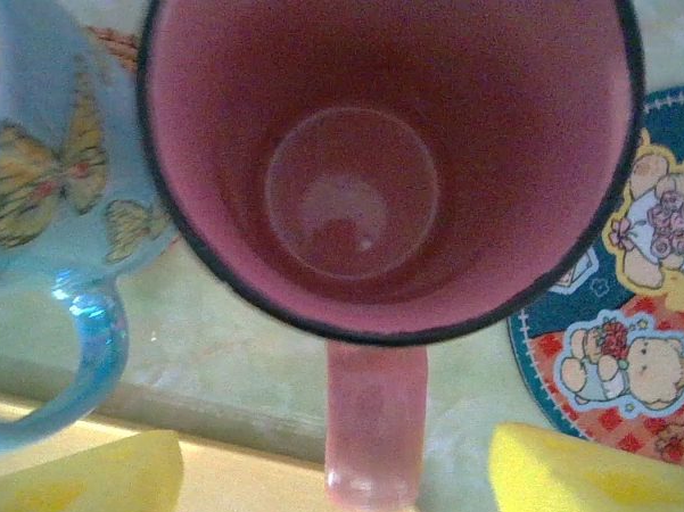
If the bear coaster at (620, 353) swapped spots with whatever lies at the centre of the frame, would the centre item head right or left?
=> right
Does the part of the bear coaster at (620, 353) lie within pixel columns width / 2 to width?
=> yes
